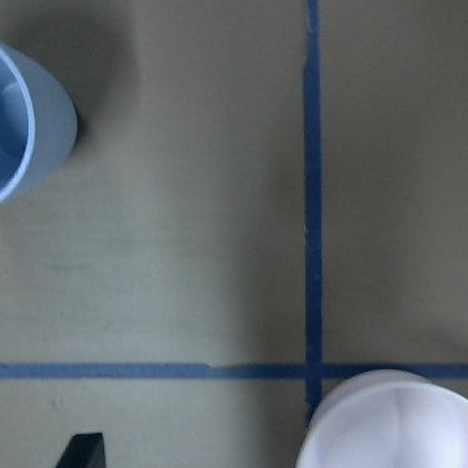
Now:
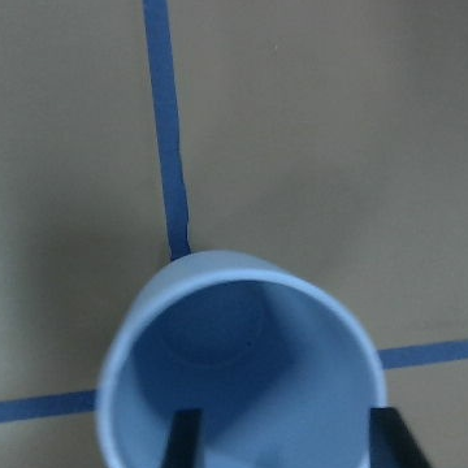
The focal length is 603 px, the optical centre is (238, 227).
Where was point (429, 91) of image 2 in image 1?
out of view
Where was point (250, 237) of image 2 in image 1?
out of view
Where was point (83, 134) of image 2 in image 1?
out of view
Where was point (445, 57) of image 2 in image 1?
out of view
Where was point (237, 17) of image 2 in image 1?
out of view
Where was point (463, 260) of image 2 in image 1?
out of view
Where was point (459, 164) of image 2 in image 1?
out of view
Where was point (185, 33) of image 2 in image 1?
out of view
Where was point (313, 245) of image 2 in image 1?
out of view
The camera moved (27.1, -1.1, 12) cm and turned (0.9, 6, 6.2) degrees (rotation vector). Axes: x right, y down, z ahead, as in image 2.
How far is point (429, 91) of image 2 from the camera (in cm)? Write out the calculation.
Same point in image 1: out of view, so can't triangulate
Estimated depth ≈ 26.4 cm
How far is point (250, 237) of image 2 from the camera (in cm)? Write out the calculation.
Same point in image 1: out of view, so can't triangulate
Estimated depth ≈ 26.4 cm
